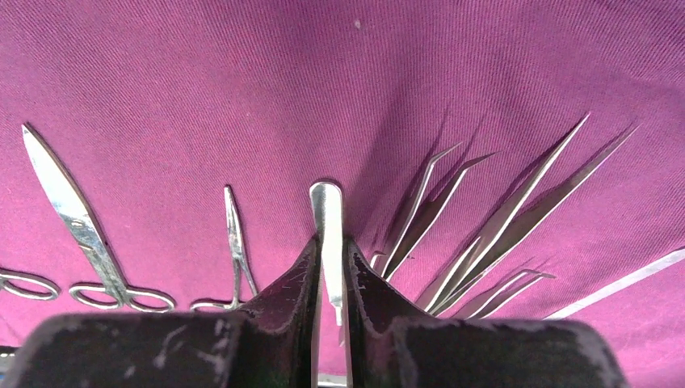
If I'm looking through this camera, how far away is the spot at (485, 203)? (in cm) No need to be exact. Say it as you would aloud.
twelve centimetres
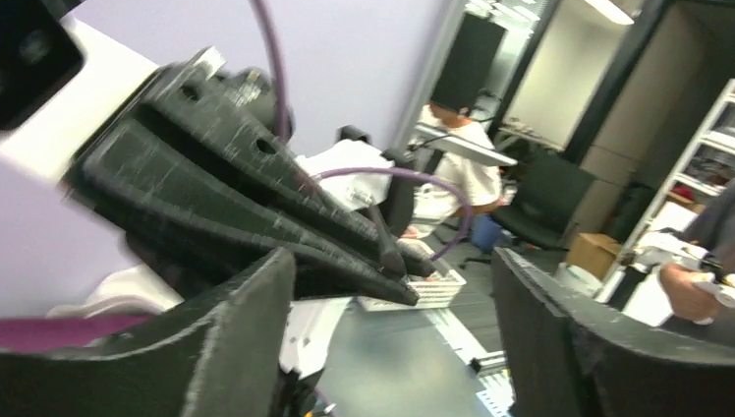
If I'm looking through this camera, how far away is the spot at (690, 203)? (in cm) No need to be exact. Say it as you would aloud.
two hundred seventy centimetres
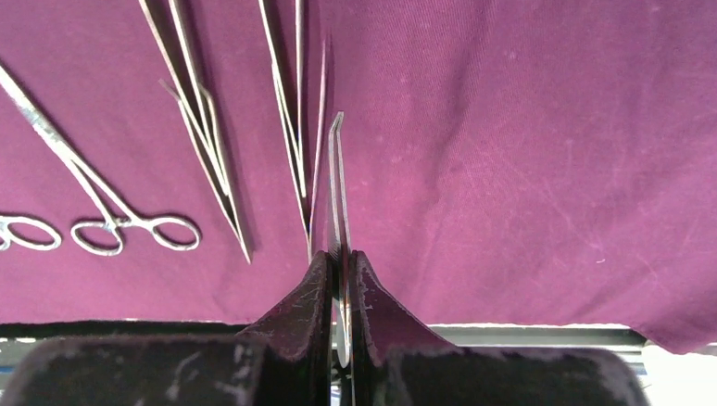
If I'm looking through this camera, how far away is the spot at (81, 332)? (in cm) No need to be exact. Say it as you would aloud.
thirty-two centimetres
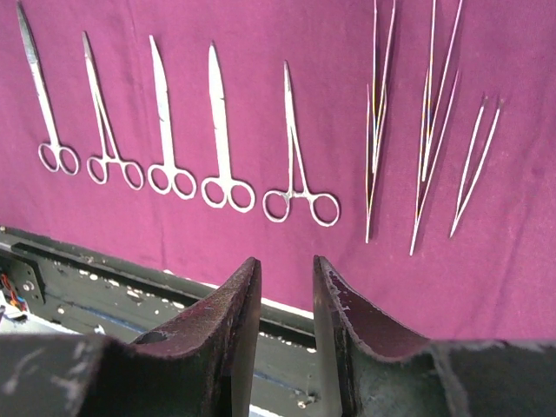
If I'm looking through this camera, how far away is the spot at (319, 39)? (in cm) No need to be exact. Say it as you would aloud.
twenty-five centimetres
